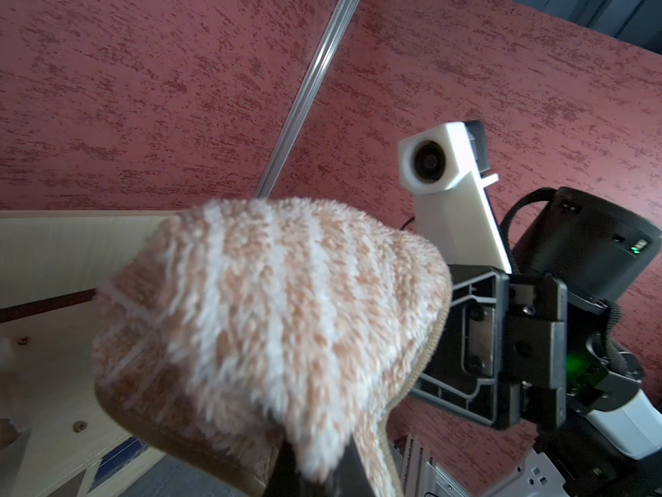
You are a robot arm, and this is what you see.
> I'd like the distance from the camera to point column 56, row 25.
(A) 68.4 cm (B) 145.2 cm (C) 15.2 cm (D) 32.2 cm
D
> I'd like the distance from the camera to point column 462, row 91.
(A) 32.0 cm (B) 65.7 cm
B
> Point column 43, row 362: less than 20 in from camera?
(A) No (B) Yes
B
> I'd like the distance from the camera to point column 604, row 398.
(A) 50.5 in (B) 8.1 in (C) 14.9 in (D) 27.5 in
B
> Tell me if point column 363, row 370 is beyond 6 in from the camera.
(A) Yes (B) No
B
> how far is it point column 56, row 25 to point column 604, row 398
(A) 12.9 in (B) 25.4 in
B
